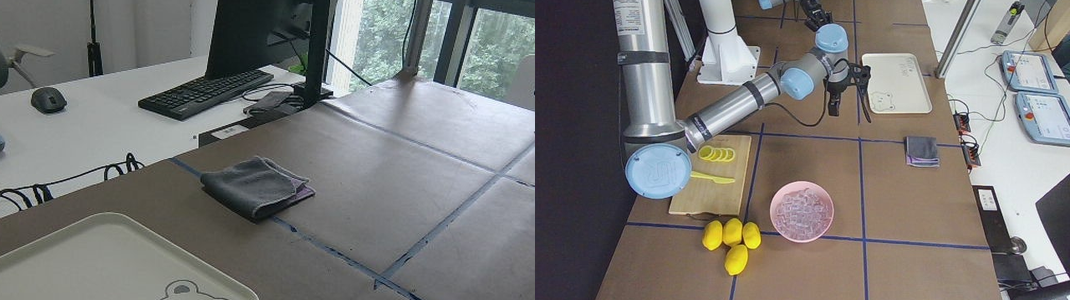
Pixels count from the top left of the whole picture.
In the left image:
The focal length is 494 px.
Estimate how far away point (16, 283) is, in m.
0.524
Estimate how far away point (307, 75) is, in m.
1.223
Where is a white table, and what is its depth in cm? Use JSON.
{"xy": [93, 133], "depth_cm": 108.8}
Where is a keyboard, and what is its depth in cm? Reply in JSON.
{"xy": [204, 91], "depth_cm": 131.7}
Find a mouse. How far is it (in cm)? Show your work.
Pixel: (47, 99)
Endpoints: (38, 109), (58, 90)
Apparent size = √((58 − 38)² + (109 − 90)²) = 28 px
Real size ≈ 6.9 cm
Depth = focal length × real size / apparent size = 494 × 6.9 / 28 = 121.7 cm
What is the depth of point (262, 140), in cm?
88.6
